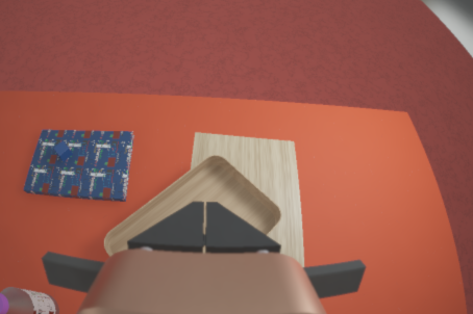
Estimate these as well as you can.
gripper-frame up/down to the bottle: 20.2 centimetres down
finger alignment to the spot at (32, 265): 30.7 centimetres left; 22.9 centimetres down
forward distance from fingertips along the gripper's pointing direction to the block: 32.6 centimetres
